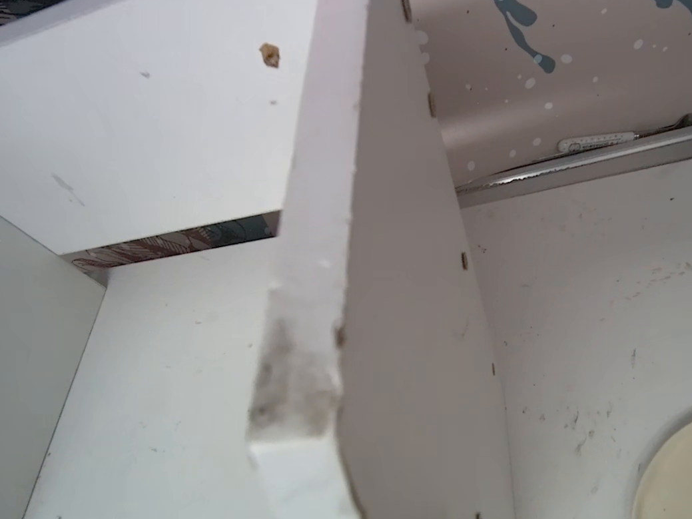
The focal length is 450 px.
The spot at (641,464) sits 31.9 cm from the camera.
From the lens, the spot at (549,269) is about 43.6 cm away.
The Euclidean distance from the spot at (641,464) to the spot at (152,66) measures 39.7 cm.
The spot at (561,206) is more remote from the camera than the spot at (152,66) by 29.9 cm.
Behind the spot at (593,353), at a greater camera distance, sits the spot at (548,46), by 6.6 cm.
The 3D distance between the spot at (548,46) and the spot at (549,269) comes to 20.6 cm.
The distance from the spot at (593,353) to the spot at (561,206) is 16.1 cm.
